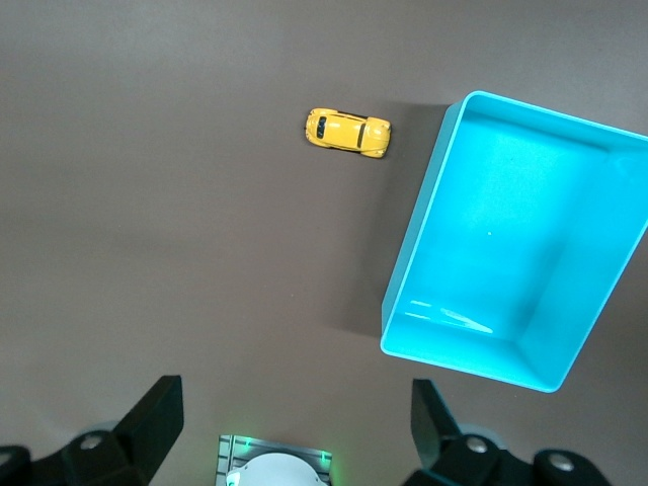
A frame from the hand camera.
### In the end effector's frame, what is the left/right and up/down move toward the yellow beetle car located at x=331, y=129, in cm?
Right 2.0 centimeters, then up 16.4 centimeters

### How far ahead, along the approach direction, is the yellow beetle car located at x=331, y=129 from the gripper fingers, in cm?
About 33.9 centimeters

